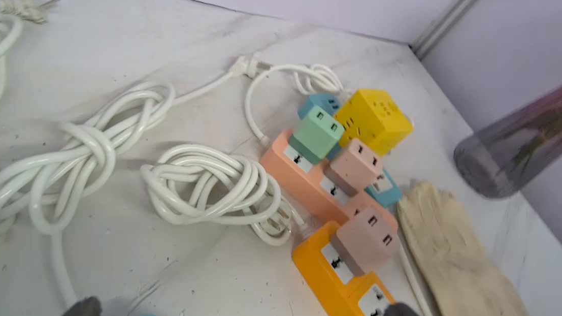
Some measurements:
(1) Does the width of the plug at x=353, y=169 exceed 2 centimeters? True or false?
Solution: true
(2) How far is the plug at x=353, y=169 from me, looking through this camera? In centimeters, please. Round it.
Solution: That's 35 centimeters.
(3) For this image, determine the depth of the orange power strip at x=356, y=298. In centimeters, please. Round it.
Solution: That's 30 centimeters.
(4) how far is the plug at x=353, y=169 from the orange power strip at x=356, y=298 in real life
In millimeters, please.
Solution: About 114 millimeters.
